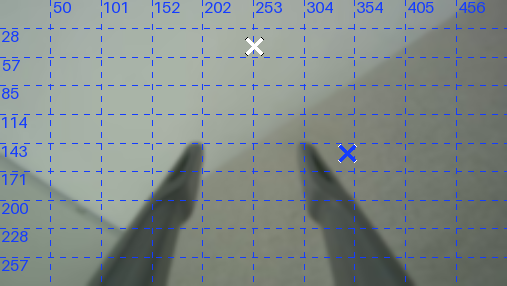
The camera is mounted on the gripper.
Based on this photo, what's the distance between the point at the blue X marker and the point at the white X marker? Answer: 0.392 meters.
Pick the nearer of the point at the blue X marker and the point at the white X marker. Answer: The point at the blue X marker.
